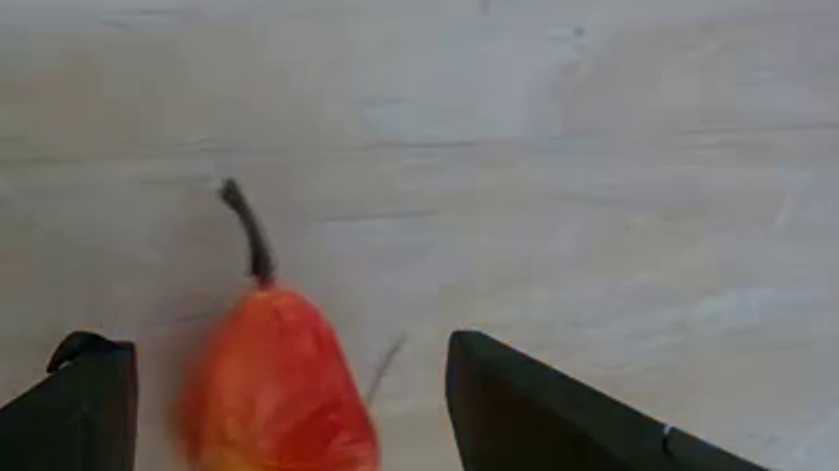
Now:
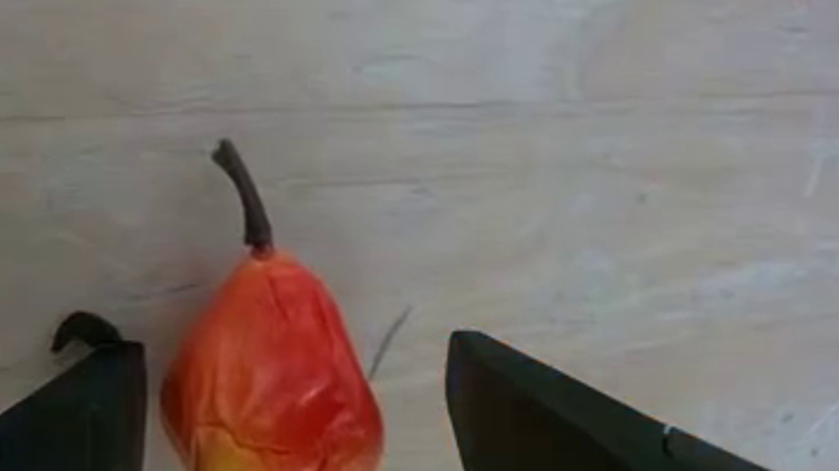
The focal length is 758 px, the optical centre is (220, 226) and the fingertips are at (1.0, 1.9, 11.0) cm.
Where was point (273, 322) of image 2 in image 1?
[276, 349]
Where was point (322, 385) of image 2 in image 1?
[324, 408]
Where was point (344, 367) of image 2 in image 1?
[344, 391]
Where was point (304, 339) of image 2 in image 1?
[305, 364]
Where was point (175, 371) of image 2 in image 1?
[185, 396]
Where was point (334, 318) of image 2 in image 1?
[333, 344]
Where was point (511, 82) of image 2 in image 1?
[495, 122]
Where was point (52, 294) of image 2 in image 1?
[68, 323]
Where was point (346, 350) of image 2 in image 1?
[344, 375]
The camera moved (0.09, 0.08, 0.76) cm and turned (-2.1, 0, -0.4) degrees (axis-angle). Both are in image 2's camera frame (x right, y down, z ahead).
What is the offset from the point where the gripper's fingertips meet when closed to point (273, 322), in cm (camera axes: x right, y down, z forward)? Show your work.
Match in image 1: (276, 349)
Lens distortion: small
With the camera's turn undone = (276, 349) rotated by (2.1, 0, 0.4) degrees = (275, 321)
Parallax in x = 275 - 273 = 2 px, too small to triangulate
Estimated depth ≈ 9.5 cm
Right of the camera = (x - centre x) · depth / focal length = (273 - 220) · 9.5 / 758 = 0.7 cm
Down from the camera = (y - centre y) · depth / focal length = (322 - 226) · 9.5 / 758 = 1.2 cm
Offset = (right, down, depth) - fingertips = (0.7, 1.2, 9.5) - (1.0, 1.9, 11.0) = (-0.3, -0.7, -1.5) cm
If I closed now, would that point be between the fingertips? maybe
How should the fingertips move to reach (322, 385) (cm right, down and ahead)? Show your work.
Match in image 1: (324, 408)
Lens distortion: small
With the camera's turn undone = (324, 408) rotated by (2.1, 0, 0.4) degrees = (322, 380)
Parallax in y = 380 - 385 = -5 px, too small to triangulate
Estimated depth ≈ 9.4 cm
Right of the camera = (x - centre x) · depth / focal length = (322 - 220) · 9.4 / 758 = 1.3 cm
Down from the camera = (y - centre y) · depth / focal length = (385 - 226) · 9.4 / 758 = 2.0 cm
Offset = (right, down, depth) - fingertips = (1.3, 2.0, 9.4) - (1.0, 1.9, 11.0) = (0.3, 0.1, -1.6) cm
If I closed now, would that point be between the fingertips? yes
